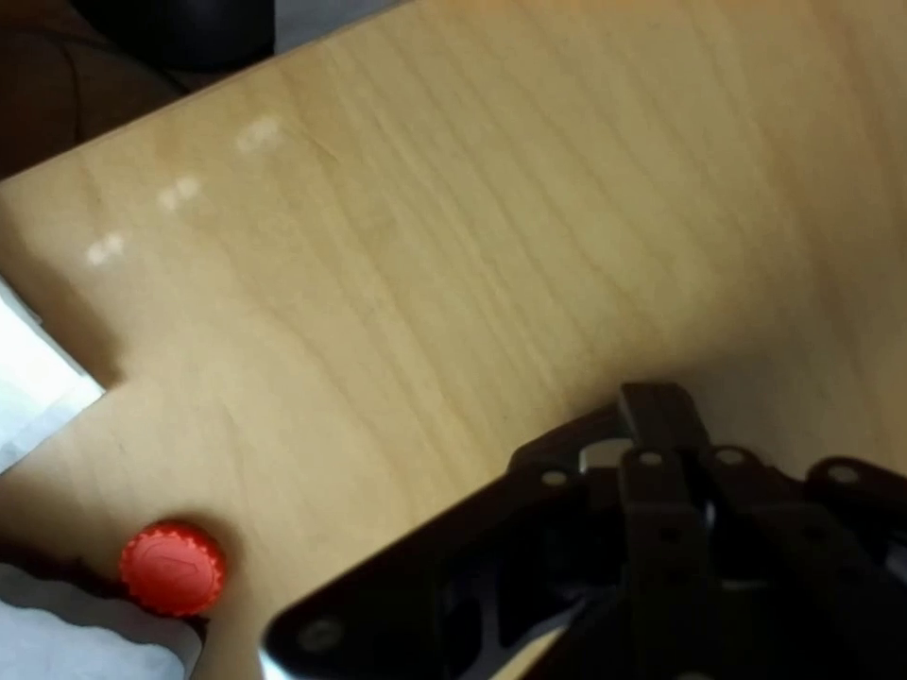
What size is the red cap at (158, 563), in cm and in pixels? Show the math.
Actual span ≈ 3.3 cm
Edges: (122, 551), (223, 585)
Apparent span = √((223 − 122)² + (585 − 551)²) = 107 px
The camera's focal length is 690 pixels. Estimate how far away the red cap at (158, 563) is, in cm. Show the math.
Depth = focal length × actual span ÷ apparent span = 690 × 3.3 ÷ 107 = 21.3 cm
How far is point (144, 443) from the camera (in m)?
0.208
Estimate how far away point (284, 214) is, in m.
0.185
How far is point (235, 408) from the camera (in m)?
0.204
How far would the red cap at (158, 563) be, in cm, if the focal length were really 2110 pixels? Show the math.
Depth = focal length × actual span ÷ apparent span = 2110 × 3.3 ÷ 107 = 65.1 cm
